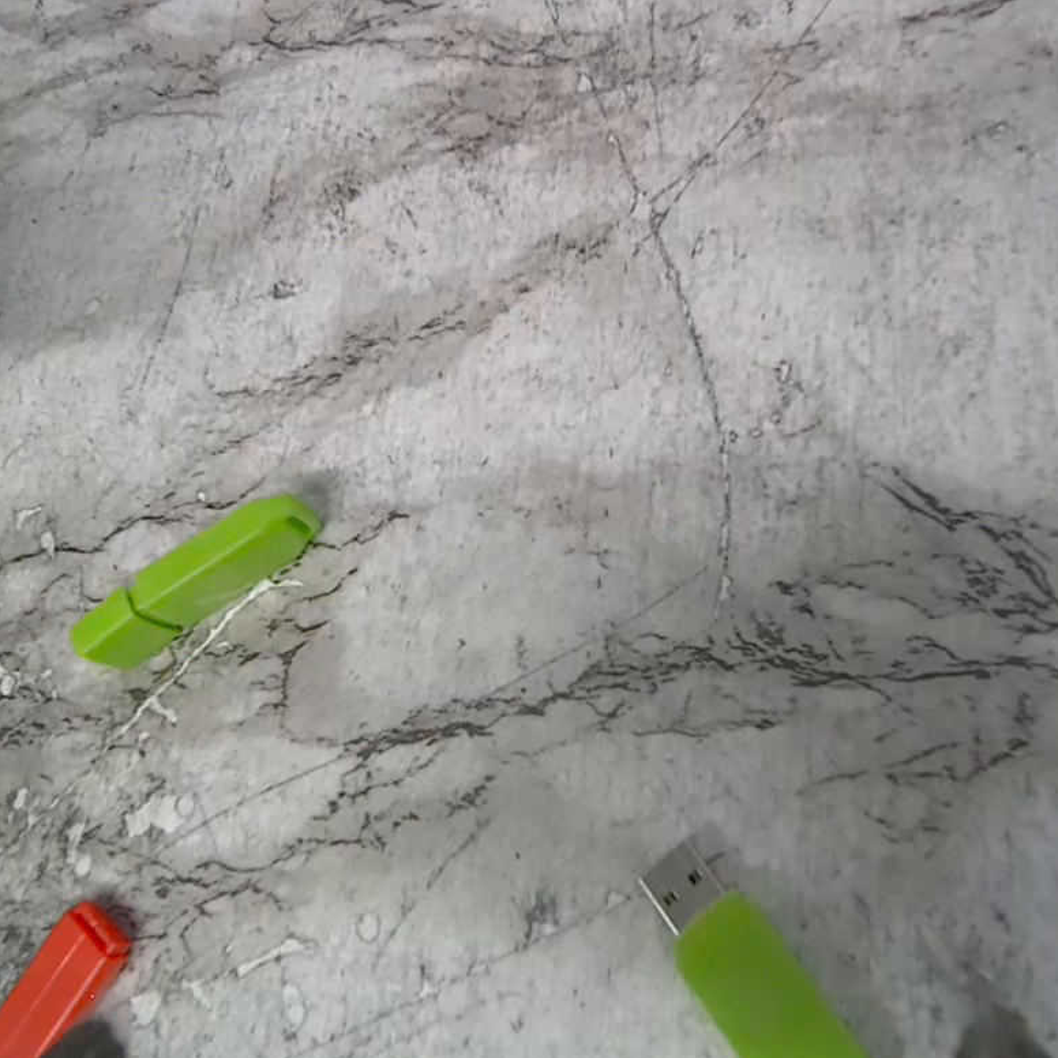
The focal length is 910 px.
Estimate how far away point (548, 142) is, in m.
0.249
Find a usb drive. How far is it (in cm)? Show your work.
Position in the image: (753, 986)
Edges: (727, 1039), (812, 982)
Apparent size = sqrt((812 - 727)^2 + (1039 - 982)^2) = 102 px
Real size ≈ 1.8 cm
Distance from the camera = focal length * real size / apparent size = 910 * 1.8 / 102 = 16.1 cm
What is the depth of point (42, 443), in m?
0.266
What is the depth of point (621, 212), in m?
0.236
